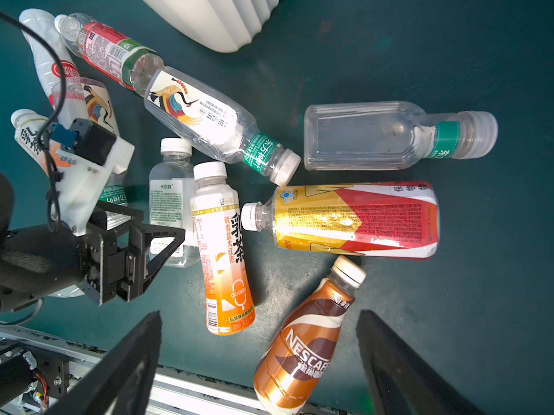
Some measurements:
Which way should you move, and how far in each direction, so you point directly at the orange-labelled bottle at <296, 359>? (in centimetres) Round it.
Answer:
4 to the right, 16 down
How should I move, left or right, to get my gripper in line with the white-capped orange bottle at <215, 201>?
Answer:
left
Along the approach direction, how far must the gripper still advance to reach the orange-labelled bottle at <296, 359>? (in centimetres) Round it. Just the number.
Answer:
8
